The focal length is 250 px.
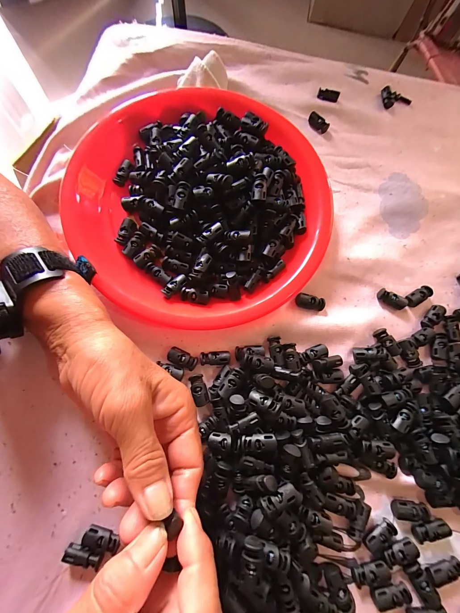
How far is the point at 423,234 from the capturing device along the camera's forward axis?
281 mm

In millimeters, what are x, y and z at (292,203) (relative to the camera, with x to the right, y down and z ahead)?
(64, -106, 254)

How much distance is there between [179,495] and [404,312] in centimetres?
26.1

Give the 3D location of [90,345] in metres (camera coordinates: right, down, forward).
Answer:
(-0.090, 0.025, 0.161)

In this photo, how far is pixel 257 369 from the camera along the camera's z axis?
0.722 ft

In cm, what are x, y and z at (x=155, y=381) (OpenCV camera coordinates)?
(-5.1, 5.1, 16.9)

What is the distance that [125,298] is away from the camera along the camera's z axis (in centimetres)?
22.3

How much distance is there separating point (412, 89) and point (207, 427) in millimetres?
492

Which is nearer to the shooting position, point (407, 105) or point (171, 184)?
point (171, 184)

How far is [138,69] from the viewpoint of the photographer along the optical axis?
314mm

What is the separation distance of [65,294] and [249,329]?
0.504ft

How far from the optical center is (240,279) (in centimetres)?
24.4

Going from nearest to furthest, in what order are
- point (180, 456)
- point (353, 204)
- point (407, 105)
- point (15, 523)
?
point (180, 456) < point (15, 523) < point (353, 204) < point (407, 105)

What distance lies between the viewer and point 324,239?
243 millimetres

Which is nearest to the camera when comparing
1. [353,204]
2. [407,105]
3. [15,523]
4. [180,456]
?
[180,456]

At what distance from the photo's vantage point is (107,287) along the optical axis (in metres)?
0.222

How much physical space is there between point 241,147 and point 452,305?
27.5cm

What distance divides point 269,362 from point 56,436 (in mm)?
192

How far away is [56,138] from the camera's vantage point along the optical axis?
274 millimetres

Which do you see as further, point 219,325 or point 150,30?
point 150,30

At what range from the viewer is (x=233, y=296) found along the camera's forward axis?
242 mm

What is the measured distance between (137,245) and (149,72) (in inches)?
9.62

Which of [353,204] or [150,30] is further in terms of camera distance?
[150,30]
